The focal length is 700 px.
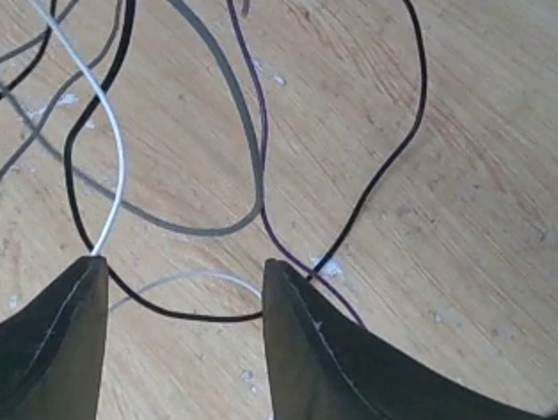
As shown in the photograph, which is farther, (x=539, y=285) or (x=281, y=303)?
(x=539, y=285)

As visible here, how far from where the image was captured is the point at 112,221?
36.0 centimetres

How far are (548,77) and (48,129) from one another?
26.8cm

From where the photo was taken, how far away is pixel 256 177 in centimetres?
35.8

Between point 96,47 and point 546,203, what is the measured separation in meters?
0.261

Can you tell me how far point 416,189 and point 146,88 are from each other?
0.161 m

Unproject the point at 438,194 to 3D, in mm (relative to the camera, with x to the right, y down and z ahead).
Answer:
(74, -7, 337)

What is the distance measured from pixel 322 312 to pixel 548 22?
0.294 meters

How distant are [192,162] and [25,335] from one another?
27.8 centimetres

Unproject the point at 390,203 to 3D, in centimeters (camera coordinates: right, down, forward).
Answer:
(5.2, -0.3, 34.0)

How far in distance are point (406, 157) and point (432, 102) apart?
0.105ft

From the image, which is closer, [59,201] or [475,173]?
[475,173]

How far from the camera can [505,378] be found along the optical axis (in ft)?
0.997

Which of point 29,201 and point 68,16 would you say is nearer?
point 29,201

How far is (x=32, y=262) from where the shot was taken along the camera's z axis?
36.9cm

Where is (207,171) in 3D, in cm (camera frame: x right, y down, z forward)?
(-3.8, -2.0, 36.6)

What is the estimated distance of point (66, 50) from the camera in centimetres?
41.2

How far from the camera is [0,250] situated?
1.232ft

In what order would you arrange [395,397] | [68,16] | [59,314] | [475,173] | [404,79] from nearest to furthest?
[395,397], [59,314], [475,173], [404,79], [68,16]

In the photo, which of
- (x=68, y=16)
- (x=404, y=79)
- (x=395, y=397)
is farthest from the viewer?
(x=68, y=16)

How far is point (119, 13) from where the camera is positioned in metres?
0.414

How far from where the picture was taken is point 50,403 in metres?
0.083

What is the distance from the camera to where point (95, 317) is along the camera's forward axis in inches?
4.90
